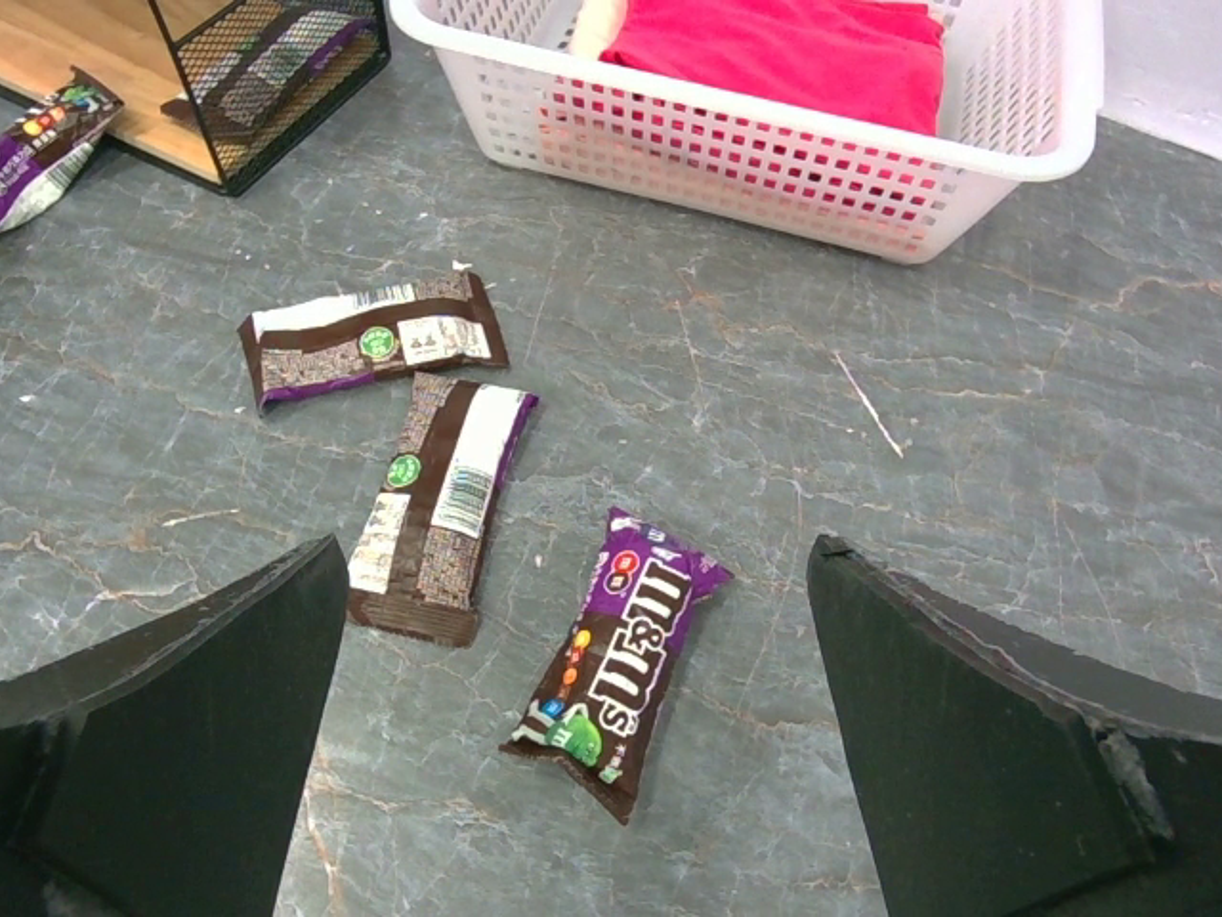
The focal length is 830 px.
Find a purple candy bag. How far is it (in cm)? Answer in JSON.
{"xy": [585, 726], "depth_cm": 30.5}
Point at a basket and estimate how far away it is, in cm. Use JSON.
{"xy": [877, 190], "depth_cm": 40.8}
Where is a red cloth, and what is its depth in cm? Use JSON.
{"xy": [827, 56], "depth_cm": 47.9}
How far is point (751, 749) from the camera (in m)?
0.332
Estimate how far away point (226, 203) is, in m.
0.477
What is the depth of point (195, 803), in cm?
9.2
